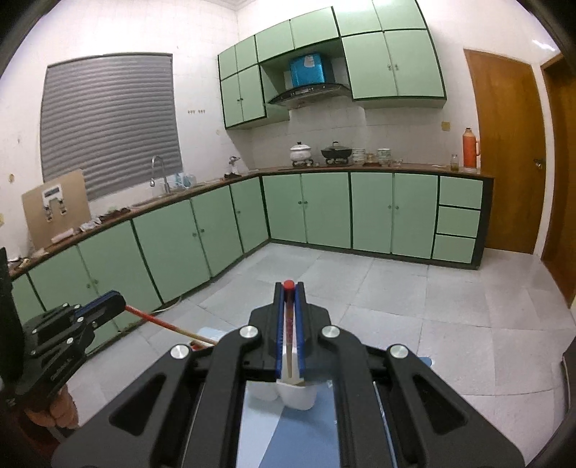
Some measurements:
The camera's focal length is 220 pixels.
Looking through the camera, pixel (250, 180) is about 2.11 m away.
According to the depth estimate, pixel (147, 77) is 1.42 m from the camera.
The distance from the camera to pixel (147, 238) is 1.31 m.
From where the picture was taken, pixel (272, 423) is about 0.31 m away.
